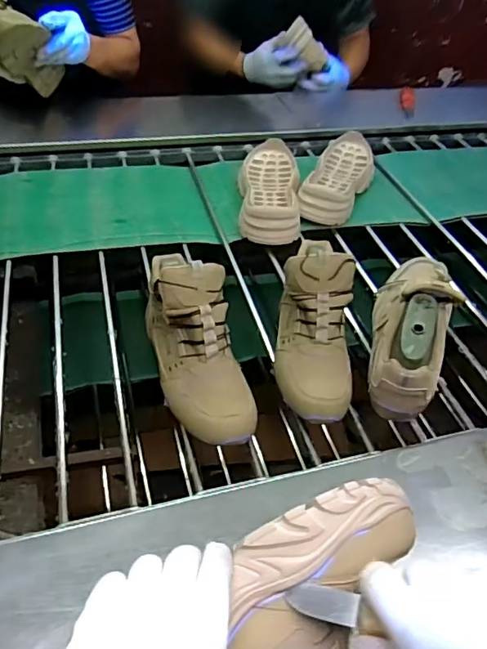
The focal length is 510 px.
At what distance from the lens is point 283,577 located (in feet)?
1.204

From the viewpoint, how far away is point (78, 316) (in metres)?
1.017

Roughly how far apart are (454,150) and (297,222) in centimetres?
55.0

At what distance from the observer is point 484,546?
0.493m

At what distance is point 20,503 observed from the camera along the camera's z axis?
29.75 inches

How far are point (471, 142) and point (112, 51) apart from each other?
886 millimetres

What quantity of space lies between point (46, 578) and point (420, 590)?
32.1 cm

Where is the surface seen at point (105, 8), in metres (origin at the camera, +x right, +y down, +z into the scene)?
(-0.324, -0.742, 1.208)

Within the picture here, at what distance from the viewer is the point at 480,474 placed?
1.836ft

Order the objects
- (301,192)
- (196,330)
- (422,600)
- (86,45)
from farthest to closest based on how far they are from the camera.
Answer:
(86,45) > (301,192) > (196,330) > (422,600)

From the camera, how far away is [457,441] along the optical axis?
58.0cm

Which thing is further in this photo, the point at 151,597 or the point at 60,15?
the point at 60,15

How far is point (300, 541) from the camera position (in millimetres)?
375

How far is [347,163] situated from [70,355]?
2.262ft

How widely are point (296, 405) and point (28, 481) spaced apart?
0.447m

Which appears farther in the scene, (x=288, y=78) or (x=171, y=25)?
(x=171, y=25)

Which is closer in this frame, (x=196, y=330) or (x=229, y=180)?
(x=196, y=330)

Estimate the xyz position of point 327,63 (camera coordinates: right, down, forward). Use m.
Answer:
(0.219, -0.683, 1.345)

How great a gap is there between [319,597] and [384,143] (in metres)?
1.094

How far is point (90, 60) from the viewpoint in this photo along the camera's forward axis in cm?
113.4

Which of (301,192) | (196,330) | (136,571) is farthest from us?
(301,192)

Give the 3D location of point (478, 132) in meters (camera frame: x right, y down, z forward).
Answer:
(0.596, -0.486, 1.305)

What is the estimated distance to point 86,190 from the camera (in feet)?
3.154
